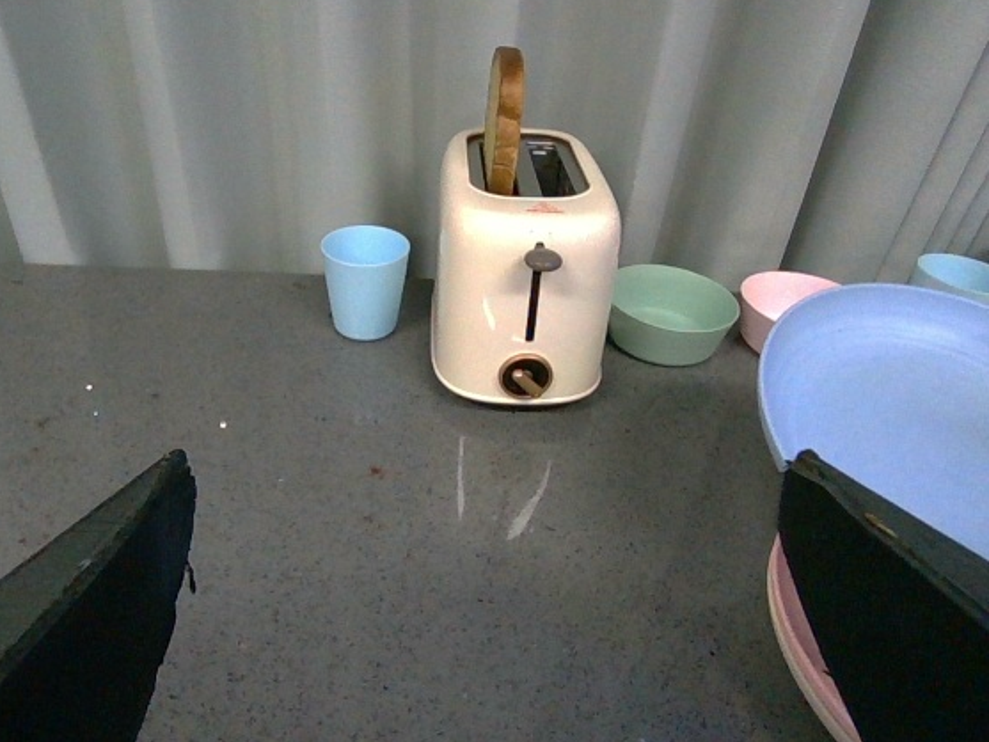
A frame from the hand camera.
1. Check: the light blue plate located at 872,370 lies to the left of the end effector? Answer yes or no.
No
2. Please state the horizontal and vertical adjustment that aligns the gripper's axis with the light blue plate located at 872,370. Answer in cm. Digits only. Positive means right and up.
23.4, -13.8
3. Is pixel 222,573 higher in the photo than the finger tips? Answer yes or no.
No
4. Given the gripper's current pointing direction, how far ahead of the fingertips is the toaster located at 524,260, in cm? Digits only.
36.0
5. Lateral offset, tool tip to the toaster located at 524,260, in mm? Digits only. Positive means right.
62
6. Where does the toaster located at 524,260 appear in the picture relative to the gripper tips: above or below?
Above
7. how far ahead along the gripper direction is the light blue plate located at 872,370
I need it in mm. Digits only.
237
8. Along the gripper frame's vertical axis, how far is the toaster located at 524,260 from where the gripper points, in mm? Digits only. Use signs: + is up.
-130
